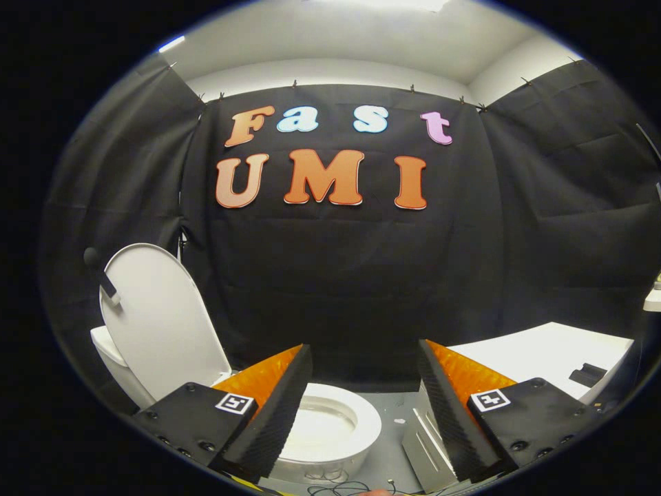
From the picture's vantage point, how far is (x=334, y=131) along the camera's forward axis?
111.7cm

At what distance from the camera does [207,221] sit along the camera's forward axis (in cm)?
127.3

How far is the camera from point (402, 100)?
106.7cm

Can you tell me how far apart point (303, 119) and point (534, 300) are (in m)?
1.974

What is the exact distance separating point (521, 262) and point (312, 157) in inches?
56.30

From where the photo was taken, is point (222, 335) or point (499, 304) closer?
point (499, 304)

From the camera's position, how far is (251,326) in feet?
4.267

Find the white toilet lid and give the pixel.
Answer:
[157, 320]

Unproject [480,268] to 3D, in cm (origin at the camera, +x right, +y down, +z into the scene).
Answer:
(85.3, 13.5, 106.2)

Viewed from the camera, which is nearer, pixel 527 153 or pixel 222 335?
pixel 527 153

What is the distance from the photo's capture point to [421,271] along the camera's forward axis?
1.109m

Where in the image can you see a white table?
[539, 355]

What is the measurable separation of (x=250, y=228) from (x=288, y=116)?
83.4 cm

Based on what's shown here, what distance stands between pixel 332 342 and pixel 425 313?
579 millimetres

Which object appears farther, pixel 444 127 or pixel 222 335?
pixel 222 335

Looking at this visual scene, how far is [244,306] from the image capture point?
1.295 m

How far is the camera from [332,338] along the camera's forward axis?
3.959 feet

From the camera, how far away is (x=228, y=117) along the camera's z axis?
3.875 ft

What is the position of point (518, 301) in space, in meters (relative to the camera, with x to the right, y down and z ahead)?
(1.163, 0.395, 0.984)

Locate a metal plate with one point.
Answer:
(422, 448)
